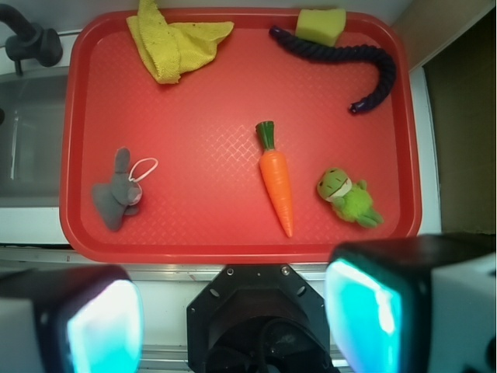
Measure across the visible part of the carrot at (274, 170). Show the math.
True span ≈ 13.2 cm
Opposite edges: (262, 122), (290, 236)
Span in the image = √((290 − 262)² + (236 − 122)²) = 117 px
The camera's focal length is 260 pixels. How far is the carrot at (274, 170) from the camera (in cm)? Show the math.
Depth = focal length × true span / span in the image = 260 × 13.2 / 117 = 29.3 cm
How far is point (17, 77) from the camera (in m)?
0.308
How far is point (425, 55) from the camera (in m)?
0.273
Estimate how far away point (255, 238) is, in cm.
29.1
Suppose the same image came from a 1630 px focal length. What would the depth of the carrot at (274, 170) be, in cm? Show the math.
Depth = focal length × true span / span in the image = 1630 × 13.2 / 117 = 183.9 cm
